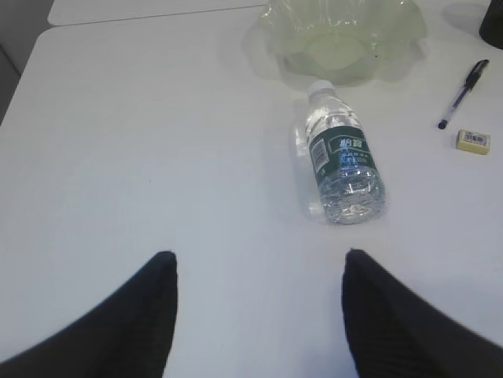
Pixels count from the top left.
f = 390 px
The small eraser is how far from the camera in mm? 432 mm
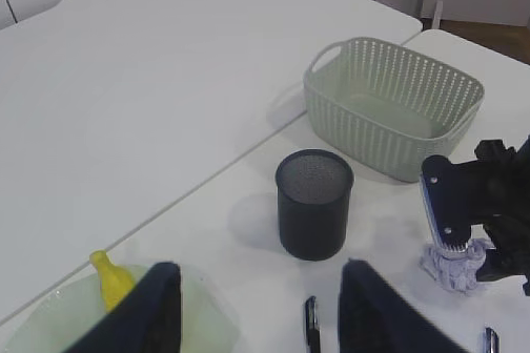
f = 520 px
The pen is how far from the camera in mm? 519 mm
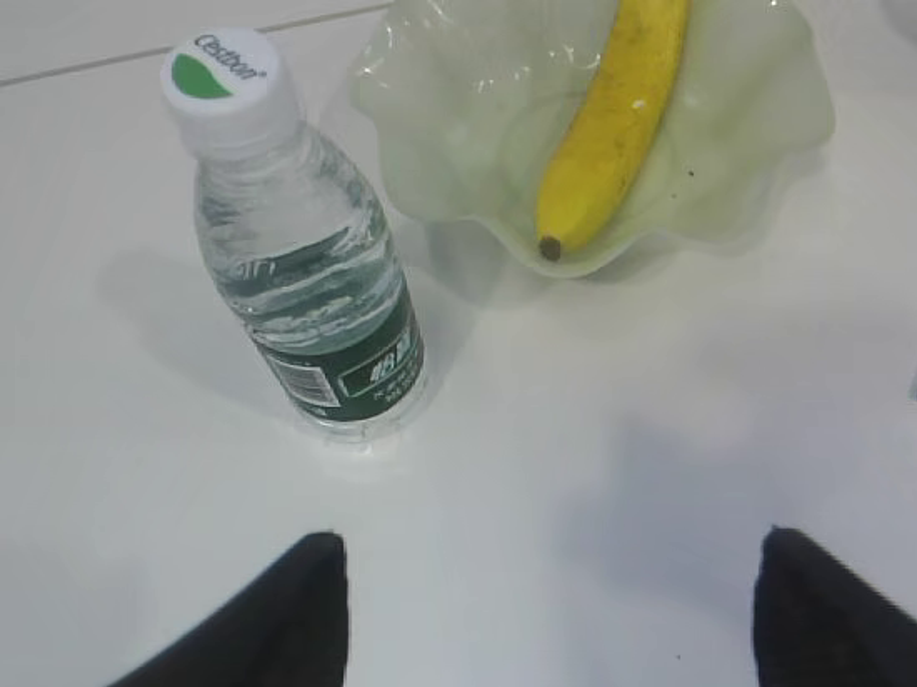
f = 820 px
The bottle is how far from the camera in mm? 249 mm
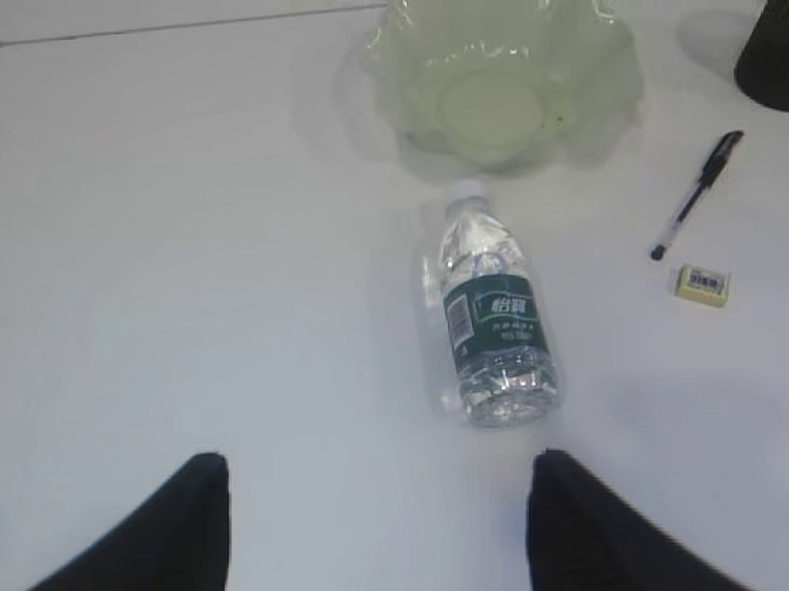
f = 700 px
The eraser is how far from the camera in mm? 496 mm
